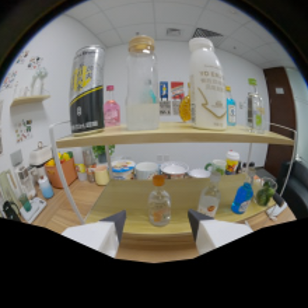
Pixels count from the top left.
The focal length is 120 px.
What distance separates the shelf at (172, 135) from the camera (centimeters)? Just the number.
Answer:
13
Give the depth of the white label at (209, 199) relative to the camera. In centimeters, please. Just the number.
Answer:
18
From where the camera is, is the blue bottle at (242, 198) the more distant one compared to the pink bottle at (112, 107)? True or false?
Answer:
false
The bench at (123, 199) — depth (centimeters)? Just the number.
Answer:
28
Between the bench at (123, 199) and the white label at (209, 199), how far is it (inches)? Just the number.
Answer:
8
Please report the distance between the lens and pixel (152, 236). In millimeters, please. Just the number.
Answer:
182
